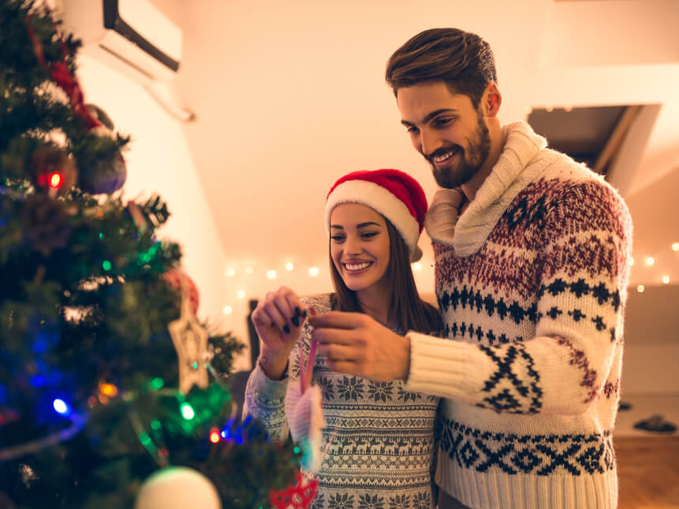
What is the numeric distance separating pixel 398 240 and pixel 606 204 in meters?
0.46

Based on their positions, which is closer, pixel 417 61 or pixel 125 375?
pixel 125 375

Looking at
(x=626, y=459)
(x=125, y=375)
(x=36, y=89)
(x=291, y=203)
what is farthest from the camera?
(x=291, y=203)

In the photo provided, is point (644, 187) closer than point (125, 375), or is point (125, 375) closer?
point (125, 375)

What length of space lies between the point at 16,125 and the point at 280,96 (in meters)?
2.62

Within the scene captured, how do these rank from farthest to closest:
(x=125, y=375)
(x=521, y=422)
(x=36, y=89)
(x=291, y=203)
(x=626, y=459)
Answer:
(x=291, y=203) > (x=626, y=459) > (x=521, y=422) > (x=36, y=89) > (x=125, y=375)

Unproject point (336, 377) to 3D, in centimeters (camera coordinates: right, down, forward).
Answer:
(-1, 25, 111)

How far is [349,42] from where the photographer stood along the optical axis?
9.05 ft

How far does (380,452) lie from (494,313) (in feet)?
1.11

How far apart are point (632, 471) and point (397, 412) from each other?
2.63 meters

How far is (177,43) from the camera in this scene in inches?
94.3

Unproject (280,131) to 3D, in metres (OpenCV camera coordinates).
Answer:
(-0.35, -0.73, 3.30)

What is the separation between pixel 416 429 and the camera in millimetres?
1081

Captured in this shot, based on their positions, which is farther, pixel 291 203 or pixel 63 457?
pixel 291 203

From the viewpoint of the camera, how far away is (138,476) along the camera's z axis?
0.55m

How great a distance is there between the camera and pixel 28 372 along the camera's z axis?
1.53 feet

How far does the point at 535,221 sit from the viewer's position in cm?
95

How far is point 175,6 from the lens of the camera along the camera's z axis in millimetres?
2629

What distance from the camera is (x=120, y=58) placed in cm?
216

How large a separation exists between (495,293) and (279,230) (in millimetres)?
3122

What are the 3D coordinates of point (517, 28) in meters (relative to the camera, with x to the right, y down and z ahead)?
(0.85, -1.07, 2.66)

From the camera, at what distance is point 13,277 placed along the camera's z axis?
0.54 metres

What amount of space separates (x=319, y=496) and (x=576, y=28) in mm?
2592
